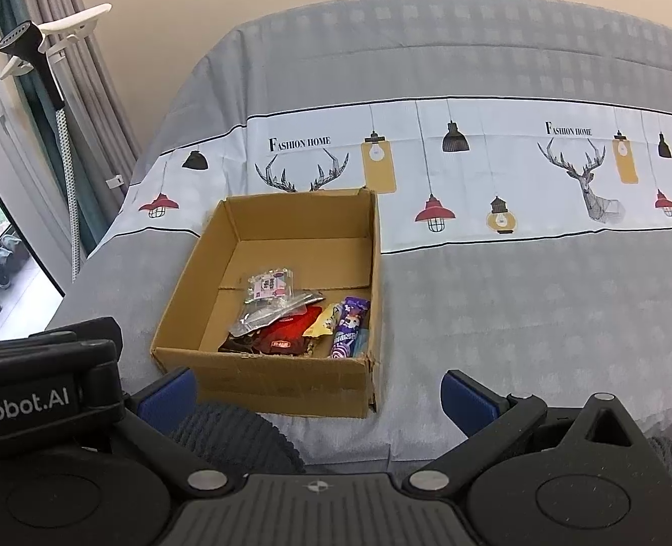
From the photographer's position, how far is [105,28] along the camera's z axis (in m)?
0.808

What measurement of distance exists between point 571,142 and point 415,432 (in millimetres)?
699

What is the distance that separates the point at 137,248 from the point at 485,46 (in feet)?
2.647

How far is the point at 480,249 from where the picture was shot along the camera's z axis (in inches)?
26.11

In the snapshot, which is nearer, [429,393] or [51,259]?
[429,393]

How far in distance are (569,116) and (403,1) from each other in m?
0.450

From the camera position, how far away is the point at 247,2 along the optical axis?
780 millimetres

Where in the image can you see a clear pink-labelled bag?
[273,284]

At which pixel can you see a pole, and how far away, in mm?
(55, 111), 663 mm

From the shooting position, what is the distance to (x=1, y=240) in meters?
1.712

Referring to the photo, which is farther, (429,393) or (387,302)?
(387,302)

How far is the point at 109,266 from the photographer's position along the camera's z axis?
20.38 inches

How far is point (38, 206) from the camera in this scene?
2.883 feet

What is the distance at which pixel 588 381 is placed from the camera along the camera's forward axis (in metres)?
0.437

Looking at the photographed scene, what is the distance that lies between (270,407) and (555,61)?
91.1 cm

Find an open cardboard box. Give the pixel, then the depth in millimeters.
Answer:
(181, 318), 512 millimeters

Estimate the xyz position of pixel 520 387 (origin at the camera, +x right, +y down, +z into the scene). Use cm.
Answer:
(25.6, 15.5, 45.9)

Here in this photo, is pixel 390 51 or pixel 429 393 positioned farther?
pixel 390 51

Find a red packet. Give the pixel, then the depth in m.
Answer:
(288, 335), 0.527 m

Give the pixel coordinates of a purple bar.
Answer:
(350, 325)

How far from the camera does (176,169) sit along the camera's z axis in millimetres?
716

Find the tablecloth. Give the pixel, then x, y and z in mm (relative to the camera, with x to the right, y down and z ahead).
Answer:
(548, 297), at (357, 38, 559)

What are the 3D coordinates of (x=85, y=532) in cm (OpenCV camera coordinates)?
(-3.6, 3.8, 3.6)
